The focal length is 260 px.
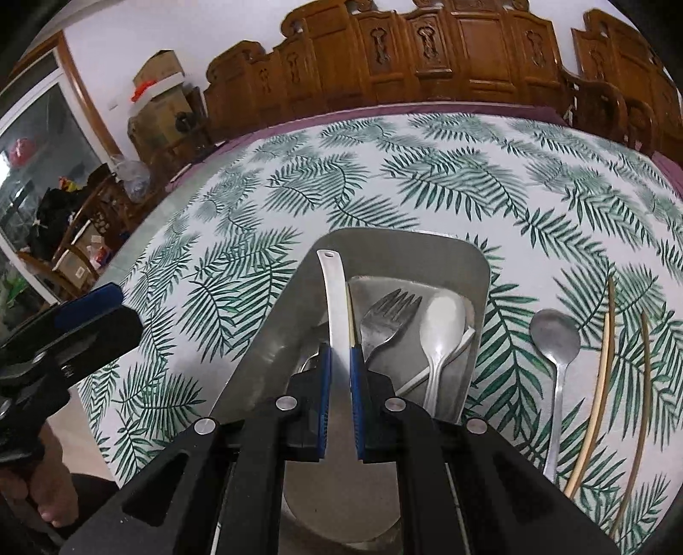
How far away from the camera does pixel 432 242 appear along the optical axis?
16.5 cm

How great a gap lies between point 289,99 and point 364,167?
1.207m

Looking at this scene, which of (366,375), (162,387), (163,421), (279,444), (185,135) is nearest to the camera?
(279,444)

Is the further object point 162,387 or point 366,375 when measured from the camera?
point 162,387

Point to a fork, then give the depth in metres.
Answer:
(386, 316), 0.179 metres

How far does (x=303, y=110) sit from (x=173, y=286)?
127.4 centimetres

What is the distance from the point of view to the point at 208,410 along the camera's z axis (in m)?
0.188

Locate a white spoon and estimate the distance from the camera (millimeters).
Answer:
[442, 316], 165 millimeters

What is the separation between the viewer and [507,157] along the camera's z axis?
0.288 meters

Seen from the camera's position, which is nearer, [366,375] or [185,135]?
[366,375]

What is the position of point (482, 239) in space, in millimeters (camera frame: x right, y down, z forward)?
(131, -45, 215)

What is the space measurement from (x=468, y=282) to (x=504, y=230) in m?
0.100

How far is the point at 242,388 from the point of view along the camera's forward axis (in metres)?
0.145

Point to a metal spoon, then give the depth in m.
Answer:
[555,333], 0.140 m

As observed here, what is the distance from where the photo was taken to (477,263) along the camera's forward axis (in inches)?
5.73

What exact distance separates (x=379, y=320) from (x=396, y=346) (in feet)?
0.069

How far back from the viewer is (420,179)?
0.301m

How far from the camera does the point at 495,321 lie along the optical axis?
166mm

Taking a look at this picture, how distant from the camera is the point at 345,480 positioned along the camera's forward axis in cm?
13.0

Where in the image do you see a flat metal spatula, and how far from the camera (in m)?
[333,290], 0.136 m

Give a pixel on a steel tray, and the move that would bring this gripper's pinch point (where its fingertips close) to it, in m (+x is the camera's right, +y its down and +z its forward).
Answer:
(427, 243), offset (0.058, -0.066, 0.039)

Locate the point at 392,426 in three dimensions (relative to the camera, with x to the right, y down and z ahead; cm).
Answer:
(1.6, 4.3, 7.3)
